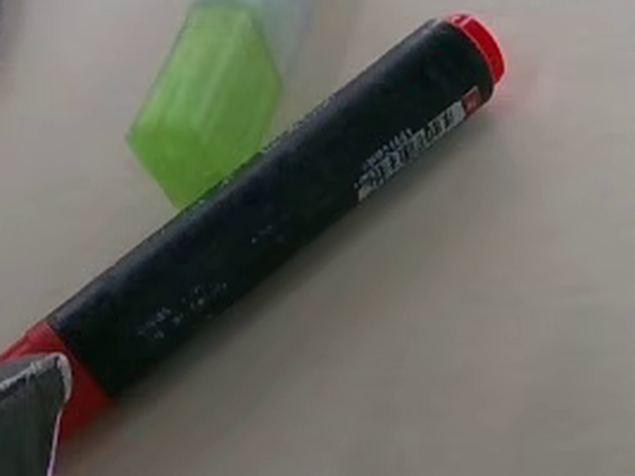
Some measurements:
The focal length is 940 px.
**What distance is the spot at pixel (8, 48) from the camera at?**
234 mm

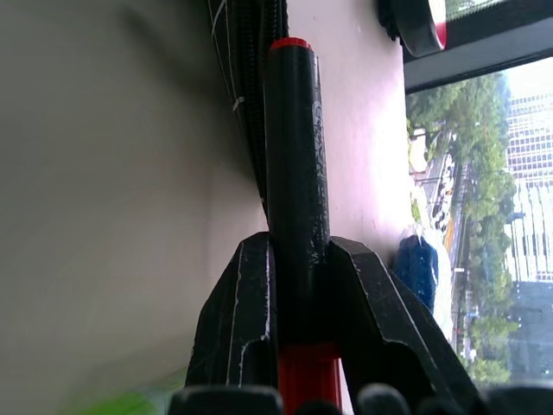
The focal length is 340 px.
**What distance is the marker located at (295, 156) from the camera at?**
95 mm

